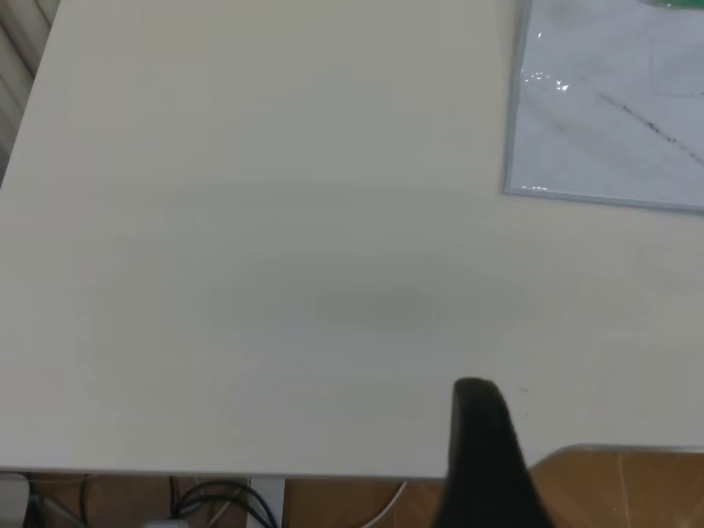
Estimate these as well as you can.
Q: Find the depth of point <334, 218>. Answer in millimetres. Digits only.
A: 529
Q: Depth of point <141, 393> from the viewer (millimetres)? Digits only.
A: 469
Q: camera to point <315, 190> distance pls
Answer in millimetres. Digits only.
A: 540
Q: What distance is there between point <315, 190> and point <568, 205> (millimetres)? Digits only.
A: 200
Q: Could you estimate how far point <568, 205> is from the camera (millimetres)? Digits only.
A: 531
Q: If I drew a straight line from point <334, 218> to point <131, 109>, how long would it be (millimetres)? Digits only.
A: 206
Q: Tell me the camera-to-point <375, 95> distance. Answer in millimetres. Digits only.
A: 582
